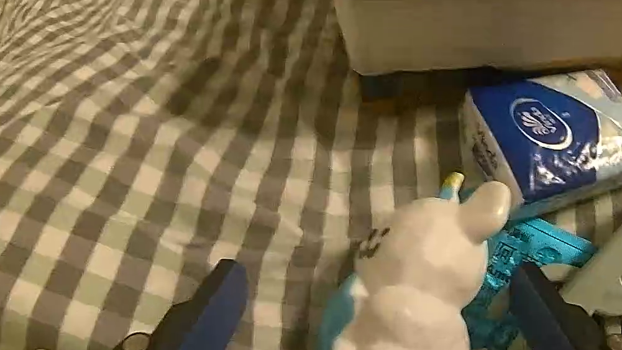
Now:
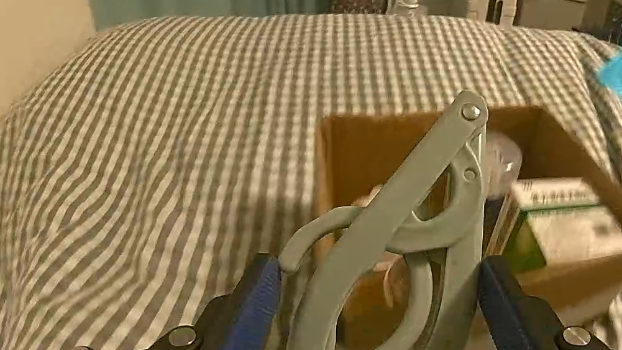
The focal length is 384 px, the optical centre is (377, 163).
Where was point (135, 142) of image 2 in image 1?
out of view
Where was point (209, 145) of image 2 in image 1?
out of view
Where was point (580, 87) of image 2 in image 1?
out of view
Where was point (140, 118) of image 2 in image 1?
out of view
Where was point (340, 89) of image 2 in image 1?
out of view
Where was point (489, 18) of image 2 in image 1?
out of view
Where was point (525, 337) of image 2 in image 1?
on the gripper
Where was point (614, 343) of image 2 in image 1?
out of view
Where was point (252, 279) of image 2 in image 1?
on the gripper
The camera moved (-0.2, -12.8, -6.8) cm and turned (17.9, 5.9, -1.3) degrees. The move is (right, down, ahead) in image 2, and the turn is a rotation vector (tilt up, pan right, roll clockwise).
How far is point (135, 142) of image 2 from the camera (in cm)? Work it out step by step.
In image 1: out of view, so can't triangulate
Estimated depth ≈ 41.1 cm
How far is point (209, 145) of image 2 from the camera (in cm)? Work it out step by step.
In image 1: out of view, so can't triangulate
Estimated depth ≈ 42.0 cm
